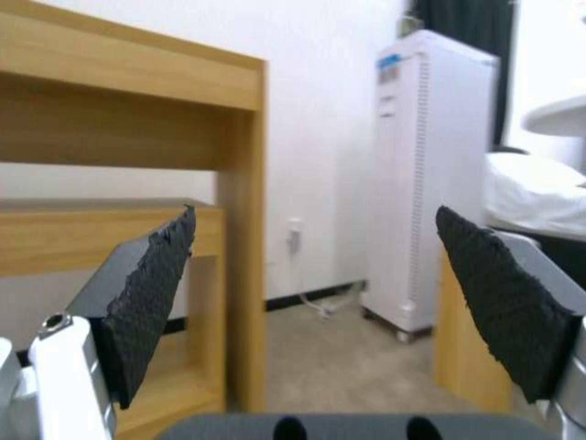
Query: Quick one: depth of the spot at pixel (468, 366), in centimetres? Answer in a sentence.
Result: From the lens, the spot at pixel (468, 366) is about 106.8 cm away.
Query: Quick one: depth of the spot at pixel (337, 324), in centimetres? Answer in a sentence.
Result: From the lens, the spot at pixel (337, 324) is about 160.7 cm away.
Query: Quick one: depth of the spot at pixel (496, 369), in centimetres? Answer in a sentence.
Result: From the lens, the spot at pixel (496, 369) is about 99.9 cm away.
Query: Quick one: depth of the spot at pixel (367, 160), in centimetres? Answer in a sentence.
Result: From the lens, the spot at pixel (367, 160) is about 201.7 cm away.
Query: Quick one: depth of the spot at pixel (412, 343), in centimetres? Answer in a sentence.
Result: From the lens, the spot at pixel (412, 343) is about 144.5 cm away.
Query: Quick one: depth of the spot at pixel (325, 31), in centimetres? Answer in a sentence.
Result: From the lens, the spot at pixel (325, 31) is about 178.3 cm away.
